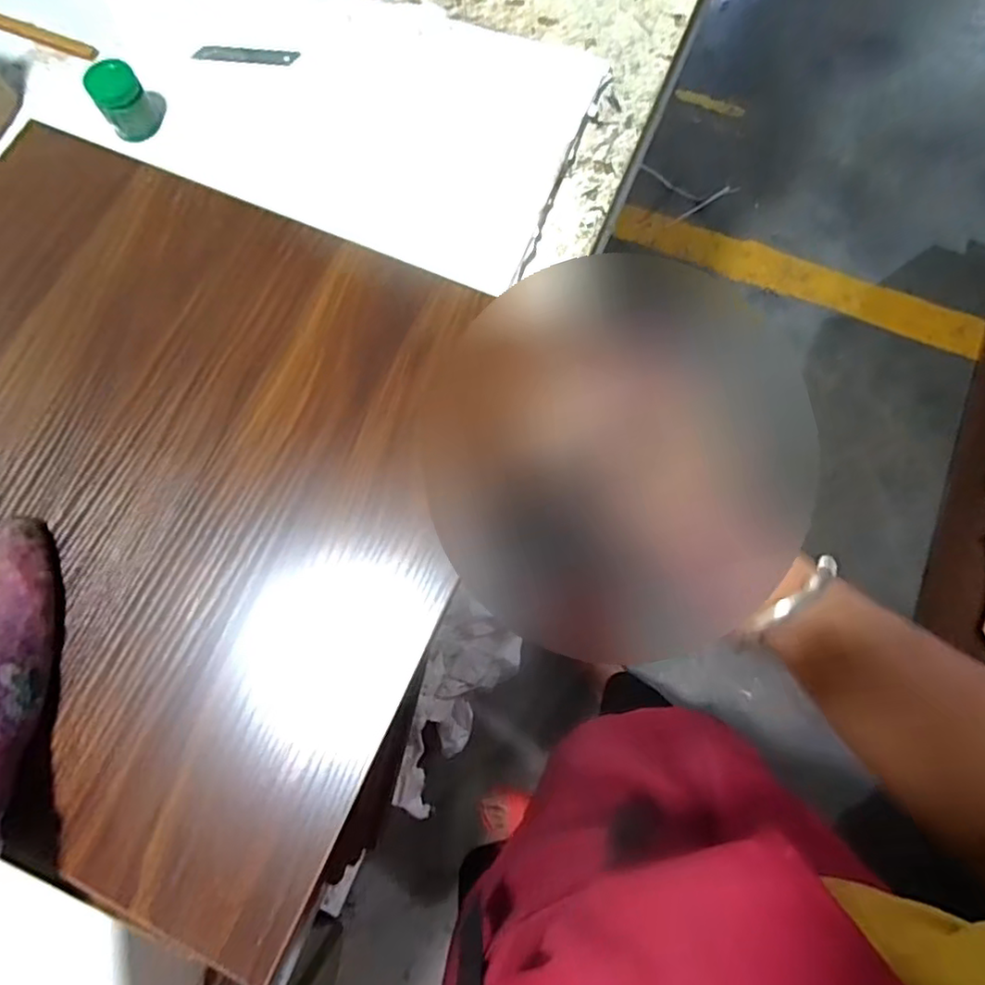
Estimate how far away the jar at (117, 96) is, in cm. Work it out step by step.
Edge pixels: (90, 65), (153, 136)
True span ≈ 7.8 cm
Span in the image = √((153 - 90)² + (136 - 65)²) = 95 px
Focal length ≈ 610 px
Distance = focal length × true span / span in the image = 610 × 7.8 / 95 = 50.1 cm
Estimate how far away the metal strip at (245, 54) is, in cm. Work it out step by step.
Edge pixels: (194, 52), (297, 59)
True span ≈ 9.2 cm
Span in the image = √((297 - 194)² + (59 - 52)²) = 103 px
Distance = focal length × true span / span in the image = 610 × 9.2 / 103 = 54.5 cm
